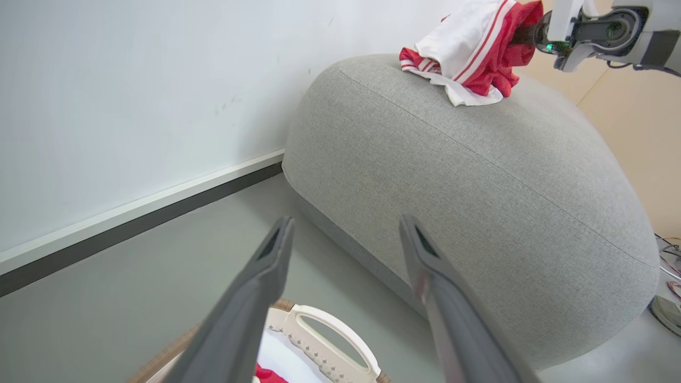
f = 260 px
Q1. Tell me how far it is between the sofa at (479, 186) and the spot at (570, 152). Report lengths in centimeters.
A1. Around 15.7 cm, point to point.

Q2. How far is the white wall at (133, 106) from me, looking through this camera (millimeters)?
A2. Roughly 326 mm.

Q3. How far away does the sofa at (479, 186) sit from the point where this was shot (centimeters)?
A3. The sofa at (479, 186) sits about 31.4 cm away.

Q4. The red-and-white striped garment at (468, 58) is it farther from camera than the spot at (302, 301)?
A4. nope

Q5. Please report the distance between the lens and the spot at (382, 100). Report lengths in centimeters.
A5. 36.2 cm, roughly.

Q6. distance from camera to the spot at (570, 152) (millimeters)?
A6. Looks like 345 mm.

